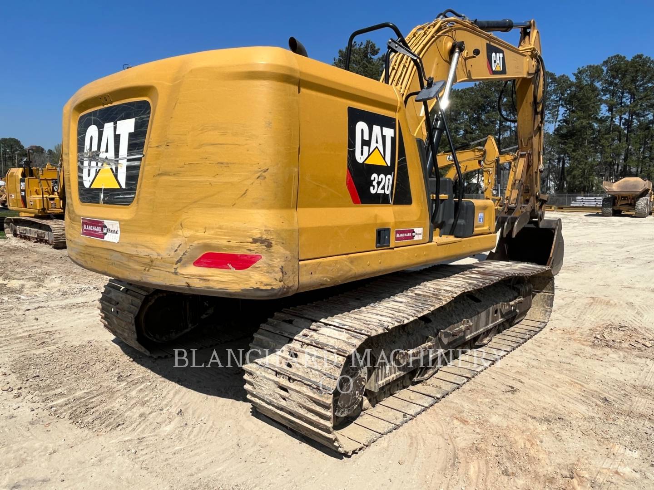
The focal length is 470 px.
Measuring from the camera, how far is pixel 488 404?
3.73 metres

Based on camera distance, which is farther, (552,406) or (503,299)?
(503,299)

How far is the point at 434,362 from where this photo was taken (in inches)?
166

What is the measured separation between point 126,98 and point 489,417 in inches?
134

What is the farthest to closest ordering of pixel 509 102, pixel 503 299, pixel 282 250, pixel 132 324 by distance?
1. pixel 509 102
2. pixel 503 299
3. pixel 132 324
4. pixel 282 250

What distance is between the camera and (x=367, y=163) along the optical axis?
324cm

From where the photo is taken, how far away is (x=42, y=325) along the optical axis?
5.55 m

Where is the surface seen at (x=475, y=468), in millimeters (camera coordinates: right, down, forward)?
(907, 1370, 2875)

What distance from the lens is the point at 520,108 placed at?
7449 mm

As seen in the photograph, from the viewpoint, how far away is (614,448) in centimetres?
311

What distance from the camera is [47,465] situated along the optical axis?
286cm

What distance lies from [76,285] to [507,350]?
6649 mm

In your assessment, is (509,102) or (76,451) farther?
(509,102)

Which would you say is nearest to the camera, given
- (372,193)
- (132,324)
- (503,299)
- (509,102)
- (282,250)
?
(282,250)

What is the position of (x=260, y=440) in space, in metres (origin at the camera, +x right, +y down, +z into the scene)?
(-0.45, 1.33, 3.19)

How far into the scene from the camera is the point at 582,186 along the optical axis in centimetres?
5125

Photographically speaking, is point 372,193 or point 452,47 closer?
point 372,193

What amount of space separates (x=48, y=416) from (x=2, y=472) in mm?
677

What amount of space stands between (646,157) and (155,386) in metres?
61.8

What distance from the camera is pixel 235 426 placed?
132 inches

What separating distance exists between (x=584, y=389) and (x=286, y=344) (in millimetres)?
2708

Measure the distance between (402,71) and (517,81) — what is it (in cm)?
381

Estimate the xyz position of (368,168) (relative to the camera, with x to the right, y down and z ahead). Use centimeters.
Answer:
(28, -53, 323)
